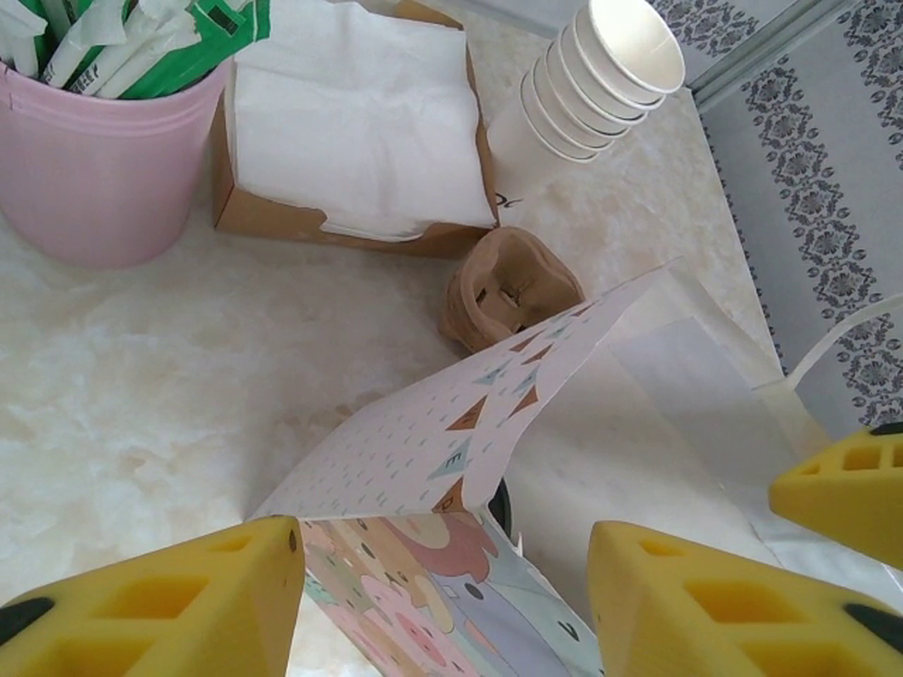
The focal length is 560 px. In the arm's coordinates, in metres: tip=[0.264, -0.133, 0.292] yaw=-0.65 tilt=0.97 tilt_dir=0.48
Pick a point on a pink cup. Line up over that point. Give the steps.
Pink cup: at (99, 175)
Where the gripper would land: (184, 559)
Gap right in the picture ≈ -0.080 m
Gap up in the picture ≈ 0.163 m
Picture right, in the arm's axes = (cos(yaw), sin(yaw)) = (cos(-0.65), sin(-0.65)) = (0.796, -0.605)
Picture up, in the arm's axes = (-sin(yaw), cos(yaw)) = (0.605, 0.796)
Move = gap right * picture right + gap up * picture up = -0.080 * (0.796, -0.605) + 0.163 * (0.605, 0.796) = (0.035, 0.178) m
New position = tip + move = (0.264, -0.133) + (0.035, 0.178) = (0.299, 0.045) m
Distance to move = sqrt(0.035^2 + 0.178^2) = 0.181 m
Lined up already (within 0.02 m)? 0.181 >= 0.02, so no
